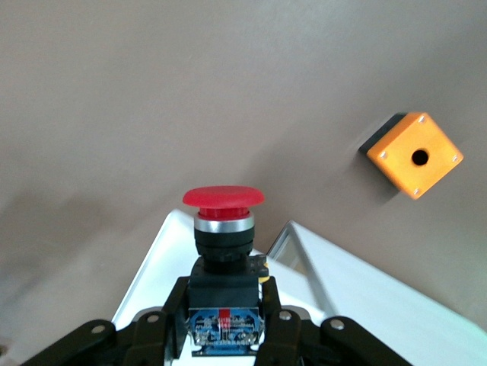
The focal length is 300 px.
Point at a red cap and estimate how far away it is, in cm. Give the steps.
Location: (221, 202)
Edges: (187, 204), (263, 201)
Apparent span = sqrt((263 - 187)^2 + (204 - 201)^2) = 76 px
Real span: about 3.7 cm
Depth = focal length * real span / apparent span = 300 * 3.7 / 76 = 14.6 cm
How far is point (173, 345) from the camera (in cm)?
12.1
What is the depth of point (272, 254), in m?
0.436
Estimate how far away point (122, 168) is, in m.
0.417
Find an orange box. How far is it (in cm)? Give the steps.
Location: (412, 150)
Edges: (386, 123), (438, 180)
Apparent span = sqrt((438 - 386)^2 + (180 - 123)^2) = 77 px
Real span: about 9.6 cm
Depth = focal length * real span / apparent span = 300 * 9.6 / 77 = 37.4 cm
